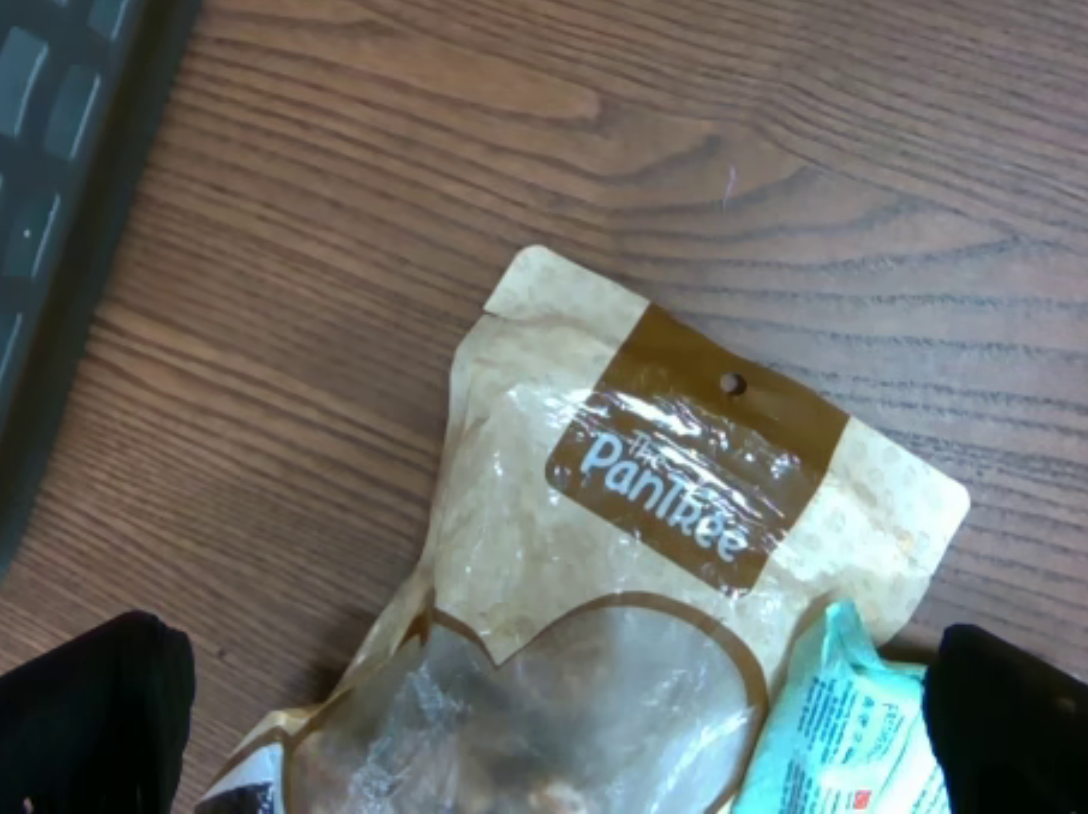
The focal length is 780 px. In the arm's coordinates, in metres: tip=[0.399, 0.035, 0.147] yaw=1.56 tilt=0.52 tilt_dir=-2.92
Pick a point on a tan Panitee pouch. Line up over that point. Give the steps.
Tan Panitee pouch: at (673, 503)
Where the gripper would land: (606, 522)
Gap right in the image ≈ 0.019 m
Gap up in the image ≈ 0.005 m
Image right, in the arm's axes = (cos(yaw), sin(yaw)) = (cos(1.56), sin(1.56)) = (0.011, 1.000)
Image up, in the arm's axes = (-sin(yaw), cos(yaw)) = (-1.000, 0.011)
Move = gap right × image right + gap up × image up = 0.019 × (0.011, 1.000) + 0.005 × (-1.000, 0.011) = (-0.005, 0.019) m
Goal = tip + move = (0.399, 0.035) + (-0.005, 0.019) = (0.394, 0.054) m
Length of the move = √((-0.005)² + 0.019²) = 0.01965 m
Lined up to begin with (within 0.02 m)? 0.01965 < 0.02, so yes
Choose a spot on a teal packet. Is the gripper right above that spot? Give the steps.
Teal packet: at (844, 757)
Where the gripper would land: (606, 522)
Gap right in the image ≈ 0.063 m
Gap up in the image ≈ -0.059 m
Image right, in the arm's axes = (cos(yaw), sin(yaw)) = (cos(1.56), sin(1.56)) = (0.011, 1.000)
Image up, in the arm's axes = (-sin(yaw), cos(yaw)) = (-1.000, 0.011)
Move = gap right × image right + gap up × image up = 0.063 × (0.011, 1.000) + (-0.059) × (-1.000, 0.011) = (0.060, 0.062) m
Goal = tip + move = (0.399, 0.035) + (0.060, 0.062) = (0.459, 0.097) m
Length of the move = √(0.060² + 0.062²) = 0.086 m
Lined up (within 0.02 m)? 0.086 ≥ 0.02, so no
